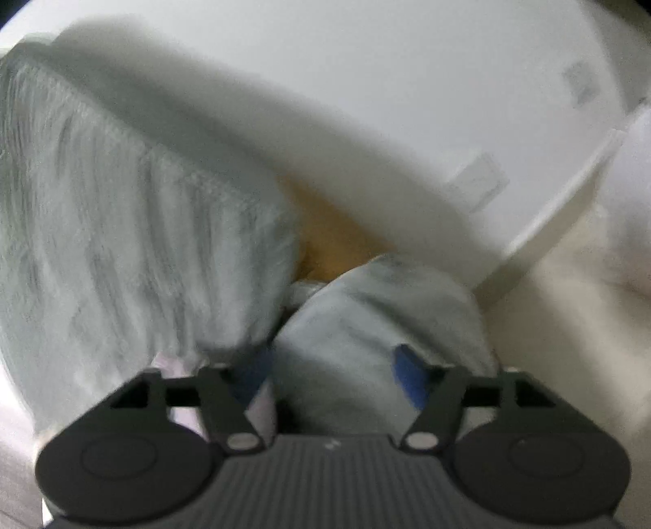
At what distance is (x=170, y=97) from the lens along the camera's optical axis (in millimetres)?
283

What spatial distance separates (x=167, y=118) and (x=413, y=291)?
0.311 meters

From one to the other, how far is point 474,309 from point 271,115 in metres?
0.353

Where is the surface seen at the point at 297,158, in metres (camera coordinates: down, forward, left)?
(-0.161, 0.375, 0.046)

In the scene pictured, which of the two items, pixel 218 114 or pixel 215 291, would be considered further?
pixel 218 114

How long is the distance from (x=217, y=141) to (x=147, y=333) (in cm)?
23.3

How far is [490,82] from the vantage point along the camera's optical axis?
31.1 centimetres

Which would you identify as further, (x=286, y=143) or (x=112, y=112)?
(x=286, y=143)

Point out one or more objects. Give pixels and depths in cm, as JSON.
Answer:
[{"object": "grey cushion", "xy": [378, 316], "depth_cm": 26.3}, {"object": "white wall", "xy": [365, 81], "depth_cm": 31.5}]

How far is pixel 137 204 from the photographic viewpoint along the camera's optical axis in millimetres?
228

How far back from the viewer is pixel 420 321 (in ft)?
0.909

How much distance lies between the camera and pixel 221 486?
0.041 metres

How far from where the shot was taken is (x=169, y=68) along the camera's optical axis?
0.873 feet

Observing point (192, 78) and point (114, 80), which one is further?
point (192, 78)

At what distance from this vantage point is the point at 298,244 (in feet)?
0.889

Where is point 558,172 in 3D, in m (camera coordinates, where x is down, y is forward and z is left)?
(-0.195, 0.406, -0.405)

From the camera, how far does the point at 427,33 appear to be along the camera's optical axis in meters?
0.269

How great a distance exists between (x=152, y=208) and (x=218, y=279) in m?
0.092
